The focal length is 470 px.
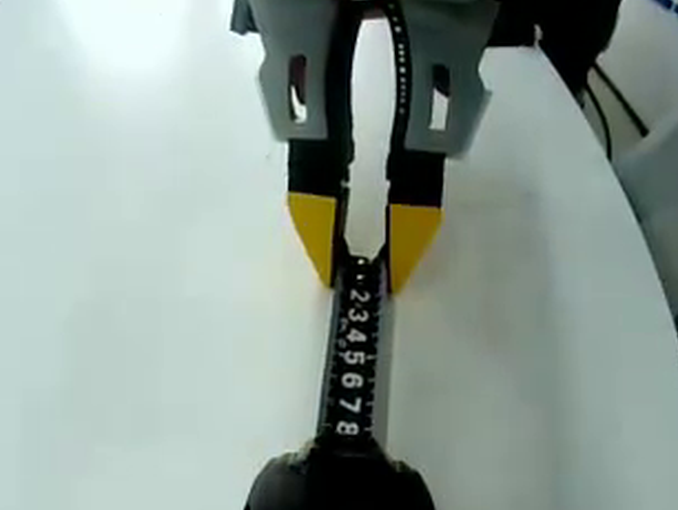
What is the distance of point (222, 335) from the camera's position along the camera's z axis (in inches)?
7.92

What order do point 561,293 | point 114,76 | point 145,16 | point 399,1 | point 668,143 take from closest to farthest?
point 399,1, point 561,293, point 668,143, point 114,76, point 145,16

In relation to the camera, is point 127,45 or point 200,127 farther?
point 127,45

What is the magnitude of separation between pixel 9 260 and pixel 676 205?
0.45m

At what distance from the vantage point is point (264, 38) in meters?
0.17

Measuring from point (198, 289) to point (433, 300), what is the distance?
0.368 ft

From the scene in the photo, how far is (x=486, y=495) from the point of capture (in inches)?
6.14

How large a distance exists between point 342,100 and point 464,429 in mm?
141

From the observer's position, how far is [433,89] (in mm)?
165

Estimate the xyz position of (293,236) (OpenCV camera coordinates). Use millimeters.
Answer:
(-24, -10, 244)

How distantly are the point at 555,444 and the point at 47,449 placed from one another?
0.718 ft

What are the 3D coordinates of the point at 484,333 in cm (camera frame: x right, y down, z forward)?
(6.7, 3.5, 20.7)

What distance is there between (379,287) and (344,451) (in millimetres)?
118

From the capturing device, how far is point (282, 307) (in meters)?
0.21

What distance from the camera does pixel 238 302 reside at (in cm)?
21.4

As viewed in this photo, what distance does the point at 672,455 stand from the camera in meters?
0.17

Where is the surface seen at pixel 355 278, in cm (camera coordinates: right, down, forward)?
(0.7, 1.0, 20.7)

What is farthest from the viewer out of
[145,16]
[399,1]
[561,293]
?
[145,16]

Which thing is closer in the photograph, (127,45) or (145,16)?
(127,45)

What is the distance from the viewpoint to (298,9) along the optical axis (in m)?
0.16

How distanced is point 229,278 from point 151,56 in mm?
321

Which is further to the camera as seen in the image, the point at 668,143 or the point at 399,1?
the point at 668,143

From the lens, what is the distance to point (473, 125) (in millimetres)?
169
